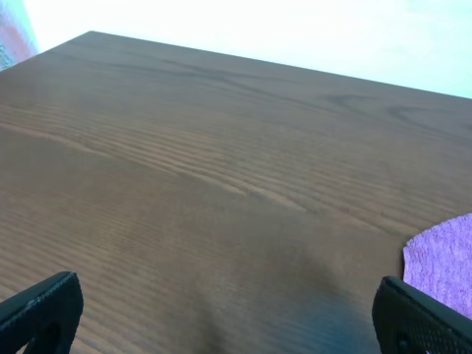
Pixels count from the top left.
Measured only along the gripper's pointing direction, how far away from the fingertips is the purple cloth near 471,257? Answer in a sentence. Ignoring sideways offset, the purple cloth near 471,257 is ahead of the fingertips along the tool axis by 15.0 centimeters.
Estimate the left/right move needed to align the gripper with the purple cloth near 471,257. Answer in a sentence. The lateral move that lines the hand up with the purple cloth near 471,257 is 21.8 centimeters to the right.
